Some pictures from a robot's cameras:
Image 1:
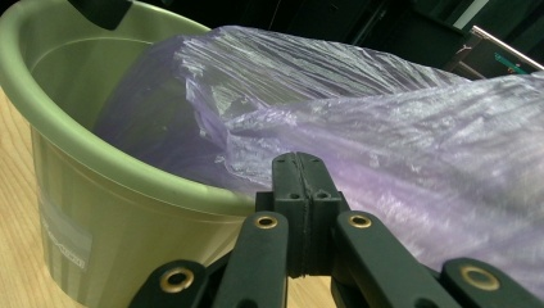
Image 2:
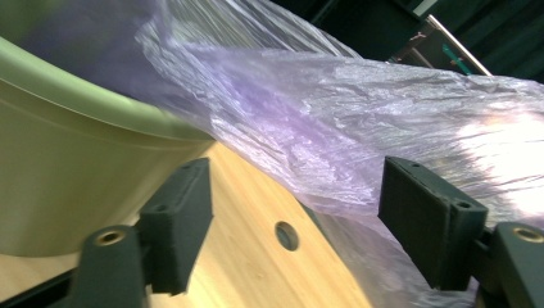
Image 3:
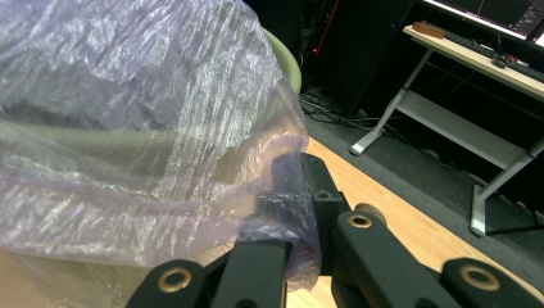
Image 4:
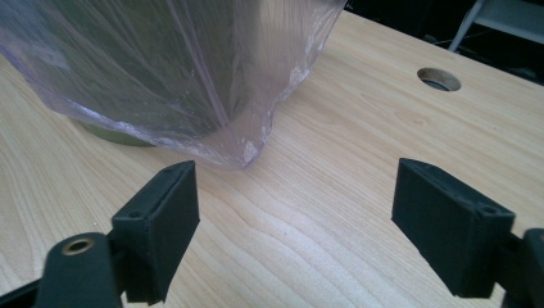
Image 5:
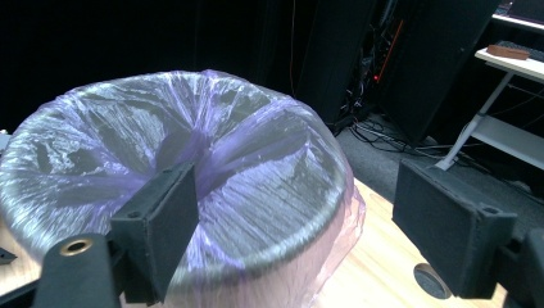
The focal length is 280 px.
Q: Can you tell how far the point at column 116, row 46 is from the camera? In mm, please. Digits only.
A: 1226
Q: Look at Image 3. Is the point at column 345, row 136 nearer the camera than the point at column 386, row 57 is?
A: no
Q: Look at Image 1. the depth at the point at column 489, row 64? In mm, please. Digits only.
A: 1460
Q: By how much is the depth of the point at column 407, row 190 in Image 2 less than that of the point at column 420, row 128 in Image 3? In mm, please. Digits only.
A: 1854
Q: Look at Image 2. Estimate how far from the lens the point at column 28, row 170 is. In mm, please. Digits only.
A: 138
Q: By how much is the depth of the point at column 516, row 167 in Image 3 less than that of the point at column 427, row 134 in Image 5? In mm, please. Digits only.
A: 282
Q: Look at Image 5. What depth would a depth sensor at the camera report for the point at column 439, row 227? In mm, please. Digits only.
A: 77
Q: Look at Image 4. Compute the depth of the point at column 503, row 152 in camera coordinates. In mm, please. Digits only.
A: 249
